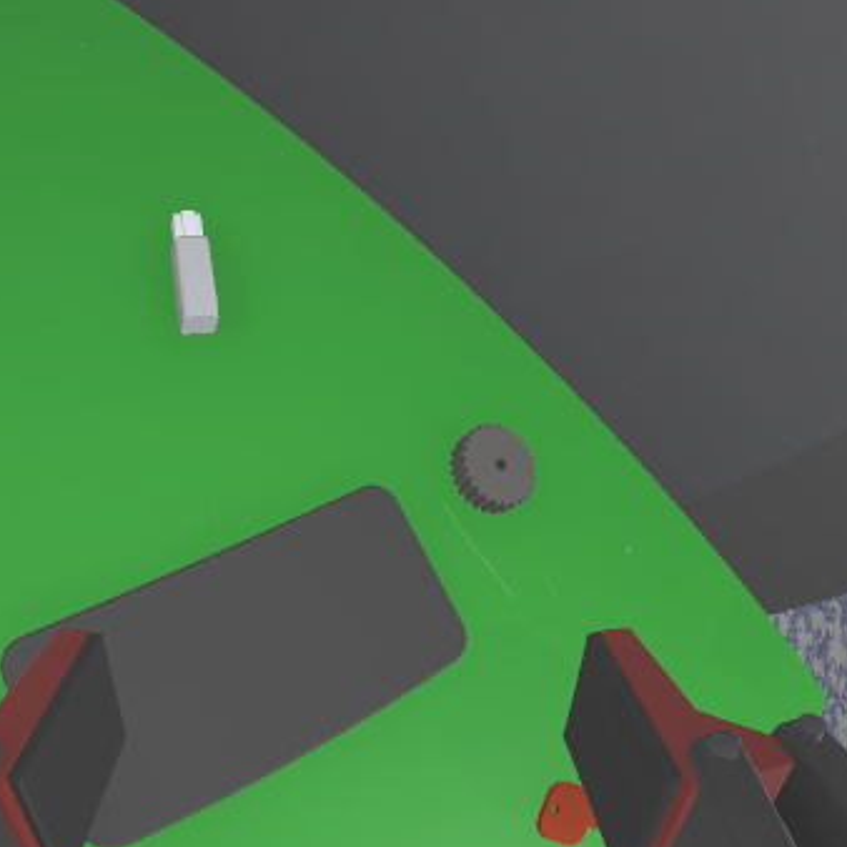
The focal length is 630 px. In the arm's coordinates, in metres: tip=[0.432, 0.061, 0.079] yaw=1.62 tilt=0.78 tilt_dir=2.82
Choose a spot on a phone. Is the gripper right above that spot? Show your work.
Phone: at (259, 655)
Going straight down, the gripper lands at: (232, 694)
Error right in the image ≈ 0.009 m
Error up in the image ≈ 0.014 m
Image right, in the arm's axes = (cos(yaw), sin(yaw)) = (cos(1.62), sin(1.62)) = (-0.049, 0.999)
Image up, in the arm's axes = (-sin(yaw), cos(yaw)) = (-0.999, -0.049)
Move = error right * image right + error up * image up = 0.009 * (-0.049, 0.999) + 0.014 * (-0.999, -0.049) = (-0.014, 0.008) m
Goal = tip + move = (0.432, 0.061) + (-0.014, 0.008) = (0.418, 0.069) m
Length of the move = sqrt((-0.014)^2 + 0.008^2) = 0.016 m
Lined up (within 0.02 m)? 0.016 < 0.02, so yes
